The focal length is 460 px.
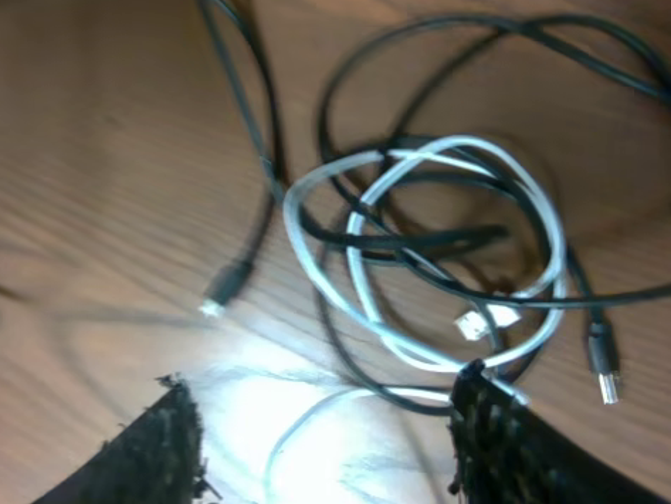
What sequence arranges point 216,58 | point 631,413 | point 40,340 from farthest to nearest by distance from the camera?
point 40,340
point 216,58
point 631,413

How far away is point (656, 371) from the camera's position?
20.7cm

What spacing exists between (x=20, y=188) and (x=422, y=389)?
0.263 metres

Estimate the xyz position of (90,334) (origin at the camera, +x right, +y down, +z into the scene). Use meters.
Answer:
(-0.144, 0.048, 0.262)

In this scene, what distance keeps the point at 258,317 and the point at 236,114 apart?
0.110 meters

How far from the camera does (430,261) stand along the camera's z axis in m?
0.223

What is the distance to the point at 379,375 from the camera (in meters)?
0.230

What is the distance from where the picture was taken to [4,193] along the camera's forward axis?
0.902 ft

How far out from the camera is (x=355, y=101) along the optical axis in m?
0.233

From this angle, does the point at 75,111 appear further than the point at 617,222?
Yes

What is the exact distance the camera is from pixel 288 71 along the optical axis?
240mm

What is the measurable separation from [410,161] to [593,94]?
87 mm

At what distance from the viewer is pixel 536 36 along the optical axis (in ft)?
0.713

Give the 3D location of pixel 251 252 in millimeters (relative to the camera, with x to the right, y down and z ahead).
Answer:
(-45, 0, 243)

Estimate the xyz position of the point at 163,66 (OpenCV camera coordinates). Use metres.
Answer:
(-0.097, -0.105, 0.254)

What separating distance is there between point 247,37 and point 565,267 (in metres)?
0.197

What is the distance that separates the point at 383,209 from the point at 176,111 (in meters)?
0.129

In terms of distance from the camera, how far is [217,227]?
247 mm

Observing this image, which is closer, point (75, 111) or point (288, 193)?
point (288, 193)

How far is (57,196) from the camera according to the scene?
0.267 metres

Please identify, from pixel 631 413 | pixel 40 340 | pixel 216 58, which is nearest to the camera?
pixel 631 413

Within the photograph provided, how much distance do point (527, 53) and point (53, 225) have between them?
275 millimetres
